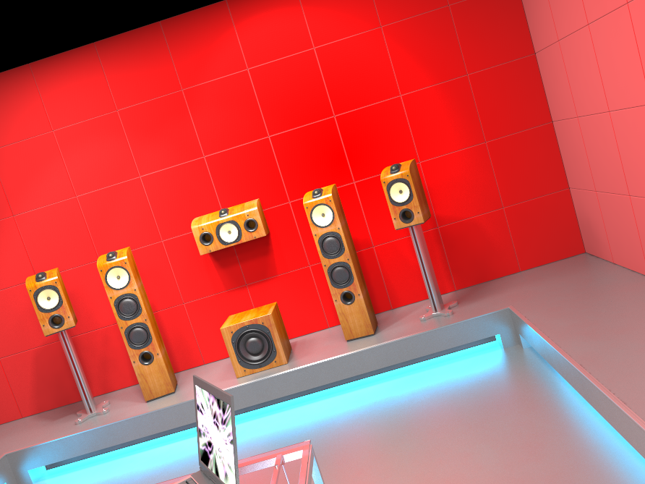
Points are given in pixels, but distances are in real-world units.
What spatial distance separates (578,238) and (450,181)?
3.43 ft

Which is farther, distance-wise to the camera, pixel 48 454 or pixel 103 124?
pixel 103 124

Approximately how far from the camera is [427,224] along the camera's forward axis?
4.74 metres

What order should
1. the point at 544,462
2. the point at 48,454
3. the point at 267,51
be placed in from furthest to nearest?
the point at 267,51 → the point at 48,454 → the point at 544,462

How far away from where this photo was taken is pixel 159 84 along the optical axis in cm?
467

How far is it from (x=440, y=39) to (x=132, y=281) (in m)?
2.73

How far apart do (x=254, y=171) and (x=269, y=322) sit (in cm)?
116

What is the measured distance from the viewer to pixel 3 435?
4715 millimetres

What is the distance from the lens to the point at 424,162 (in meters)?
4.68

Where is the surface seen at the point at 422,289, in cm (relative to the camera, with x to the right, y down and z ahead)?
(75, 36, 480)

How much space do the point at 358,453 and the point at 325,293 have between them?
1.74m

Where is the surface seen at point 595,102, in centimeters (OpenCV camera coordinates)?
(162, -83, 378)

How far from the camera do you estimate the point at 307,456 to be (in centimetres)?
176

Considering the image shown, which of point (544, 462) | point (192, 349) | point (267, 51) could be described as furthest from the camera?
point (192, 349)

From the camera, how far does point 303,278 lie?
4.82 m

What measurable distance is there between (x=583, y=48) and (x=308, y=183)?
2.04m

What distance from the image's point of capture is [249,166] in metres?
4.73

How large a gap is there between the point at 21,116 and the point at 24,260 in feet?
3.51

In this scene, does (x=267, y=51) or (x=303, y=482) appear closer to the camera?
(x=303, y=482)

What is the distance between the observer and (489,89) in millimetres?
4600

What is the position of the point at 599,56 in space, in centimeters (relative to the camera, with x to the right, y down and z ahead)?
(154, -103, 354)

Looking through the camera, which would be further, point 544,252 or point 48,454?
point 544,252

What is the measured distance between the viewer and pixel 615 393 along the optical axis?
2491 millimetres
